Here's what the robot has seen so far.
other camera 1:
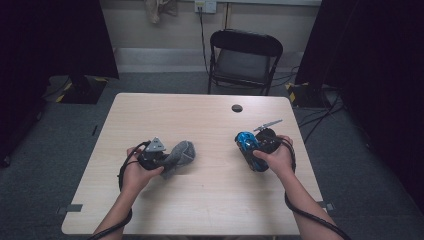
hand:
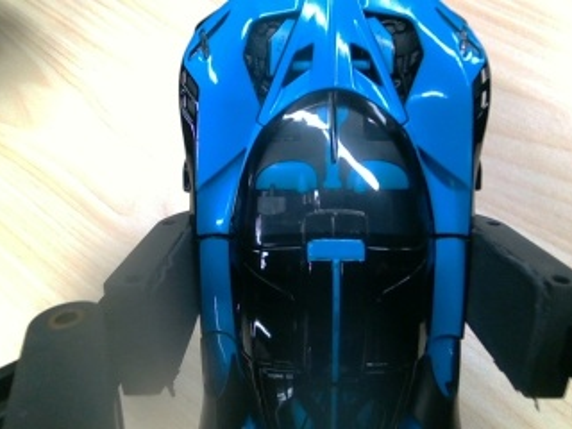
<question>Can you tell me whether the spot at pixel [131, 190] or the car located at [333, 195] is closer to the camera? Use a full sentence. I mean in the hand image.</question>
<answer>Depth-wise, of the spot at pixel [131, 190] and the car located at [333, 195], the nearer is the car located at [333, 195].</answer>
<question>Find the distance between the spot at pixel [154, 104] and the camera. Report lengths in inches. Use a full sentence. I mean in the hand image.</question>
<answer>The spot at pixel [154, 104] has a depth from the camera of 7.3 inches.</answer>
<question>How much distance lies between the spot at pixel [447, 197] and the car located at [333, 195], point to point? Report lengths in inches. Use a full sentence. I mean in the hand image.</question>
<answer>As the crow flies, the spot at pixel [447, 197] to the car located at [333, 195] is 0.9 inches.</answer>
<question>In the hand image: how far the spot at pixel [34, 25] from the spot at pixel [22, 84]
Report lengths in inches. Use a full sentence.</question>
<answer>The estimated distance from the spot at pixel [22, 84] to the spot at pixel [34, 25] is 1.5 inches.</answer>
